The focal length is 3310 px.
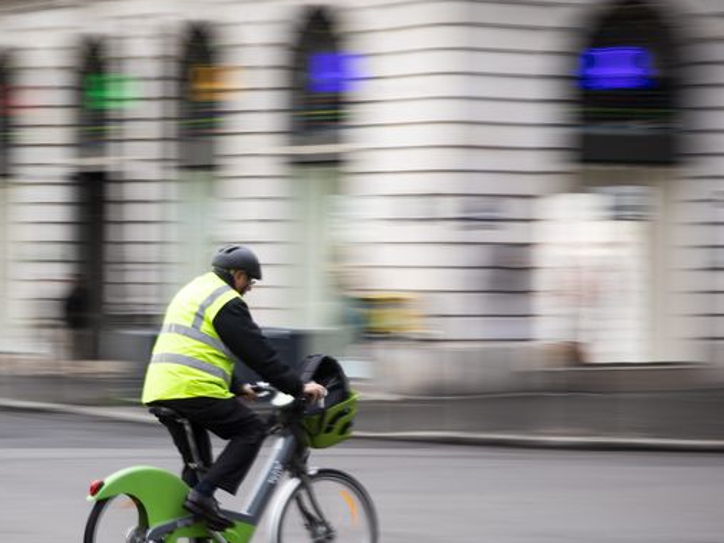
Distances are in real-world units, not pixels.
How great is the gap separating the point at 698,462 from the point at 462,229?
1180 centimetres

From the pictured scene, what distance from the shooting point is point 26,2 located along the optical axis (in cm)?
5177

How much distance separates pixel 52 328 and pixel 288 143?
8.47 m

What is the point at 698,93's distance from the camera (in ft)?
133

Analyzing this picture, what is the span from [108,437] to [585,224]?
11.6 metres

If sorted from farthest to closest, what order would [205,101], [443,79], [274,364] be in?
[205,101], [443,79], [274,364]

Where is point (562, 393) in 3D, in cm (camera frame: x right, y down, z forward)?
(237, 144, 3910)

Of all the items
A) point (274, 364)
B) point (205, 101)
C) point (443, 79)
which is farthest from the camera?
point (205, 101)

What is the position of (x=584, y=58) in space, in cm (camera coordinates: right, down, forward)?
(270, -260, 4023)

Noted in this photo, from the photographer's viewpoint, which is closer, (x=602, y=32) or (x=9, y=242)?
(x=602, y=32)

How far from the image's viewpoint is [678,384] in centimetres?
4066

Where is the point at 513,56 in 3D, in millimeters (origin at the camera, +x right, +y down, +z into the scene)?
(1811, -2562, 39412)

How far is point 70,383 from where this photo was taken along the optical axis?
4221 centimetres

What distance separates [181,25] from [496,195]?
862 cm

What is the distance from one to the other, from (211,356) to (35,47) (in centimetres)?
3739

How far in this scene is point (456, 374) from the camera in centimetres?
3894

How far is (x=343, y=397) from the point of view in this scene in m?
15.4

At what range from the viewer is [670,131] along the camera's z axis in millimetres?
40665

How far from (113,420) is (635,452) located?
23.3 ft

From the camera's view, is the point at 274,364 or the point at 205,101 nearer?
the point at 274,364

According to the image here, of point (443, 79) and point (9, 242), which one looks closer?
point (443, 79)

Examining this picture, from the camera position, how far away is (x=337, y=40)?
42.4 meters

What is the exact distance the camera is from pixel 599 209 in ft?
135
